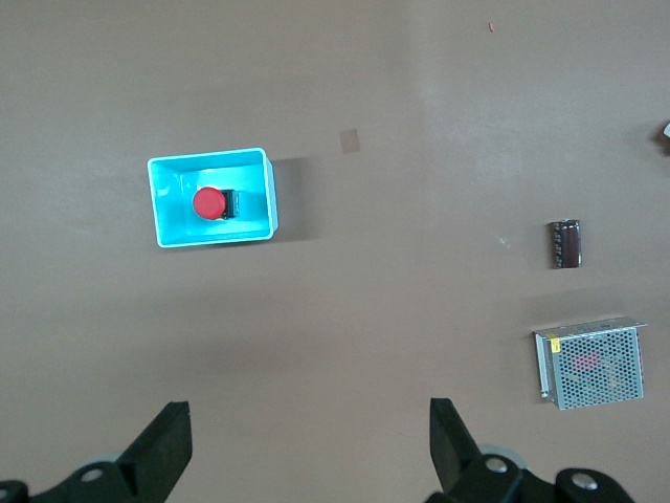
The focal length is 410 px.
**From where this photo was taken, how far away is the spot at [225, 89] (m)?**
0.541m

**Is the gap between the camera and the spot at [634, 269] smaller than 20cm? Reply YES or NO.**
NO

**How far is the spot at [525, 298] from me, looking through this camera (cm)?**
55.4cm

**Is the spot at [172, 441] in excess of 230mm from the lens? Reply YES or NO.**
NO

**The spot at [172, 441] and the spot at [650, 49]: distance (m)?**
0.675m

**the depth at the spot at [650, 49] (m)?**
0.514m

